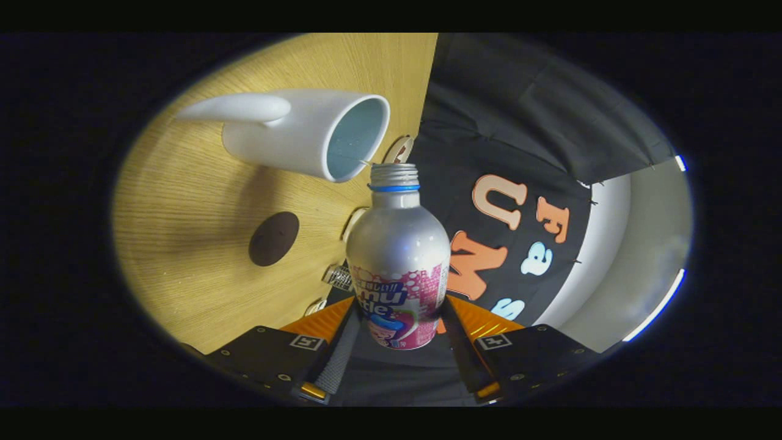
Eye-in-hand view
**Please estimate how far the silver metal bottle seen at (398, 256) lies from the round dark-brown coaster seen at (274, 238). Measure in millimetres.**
about 254 millimetres

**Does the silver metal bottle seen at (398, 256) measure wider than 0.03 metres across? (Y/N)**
Y

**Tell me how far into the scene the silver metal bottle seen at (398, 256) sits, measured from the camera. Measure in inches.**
about 4.1 inches

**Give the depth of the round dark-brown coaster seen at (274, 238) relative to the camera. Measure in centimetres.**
about 26.6 centimetres

